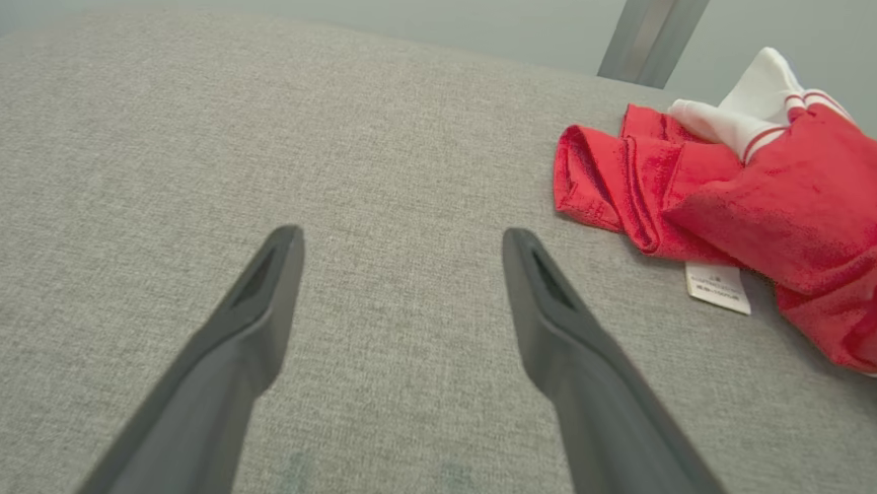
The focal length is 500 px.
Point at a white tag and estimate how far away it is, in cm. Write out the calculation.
Position in the image: (716, 286)
Edge pixels: (686, 274), (744, 292)
Span in pixels = √((744 - 686)² + (292 - 274)²) = 61 px
Physical span ≈ 2.6 cm
Distance = focal length · physical span / span in pixels = 500 · 2.6 / 61 = 21.3 cm
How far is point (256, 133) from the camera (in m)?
0.266
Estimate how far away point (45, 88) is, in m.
0.286
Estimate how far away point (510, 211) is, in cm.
23.8
